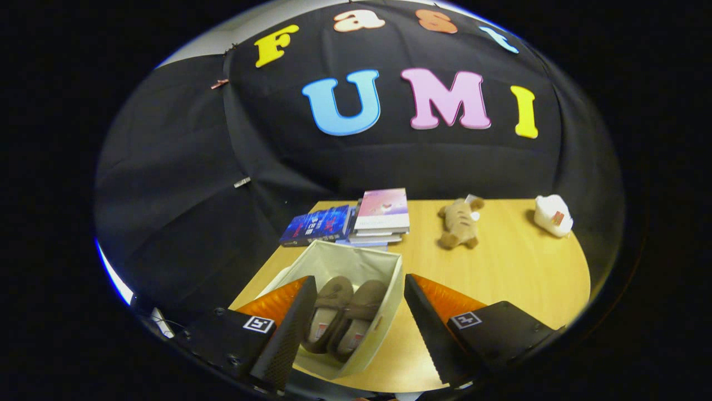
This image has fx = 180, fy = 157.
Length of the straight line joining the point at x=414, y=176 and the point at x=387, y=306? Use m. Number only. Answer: 0.643
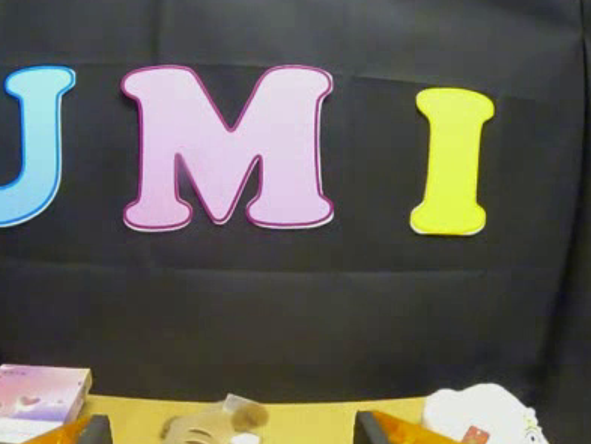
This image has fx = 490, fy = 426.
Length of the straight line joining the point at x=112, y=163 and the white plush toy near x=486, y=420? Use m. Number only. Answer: 0.713
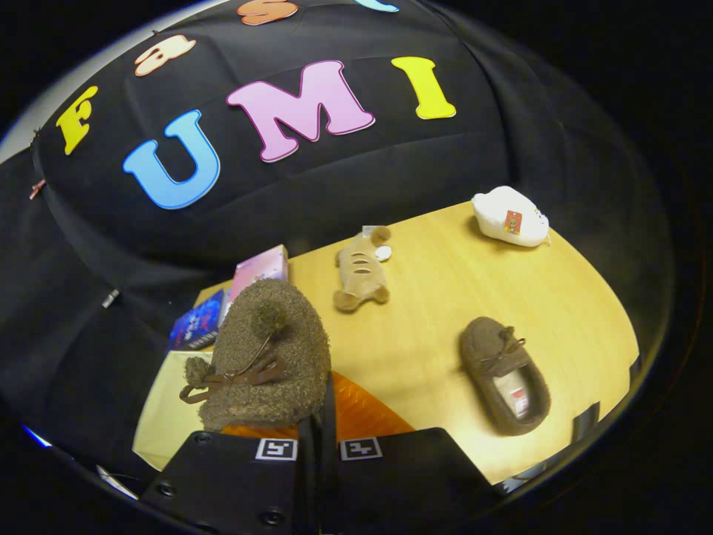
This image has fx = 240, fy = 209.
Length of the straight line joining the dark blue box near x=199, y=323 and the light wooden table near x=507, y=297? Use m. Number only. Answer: 0.757
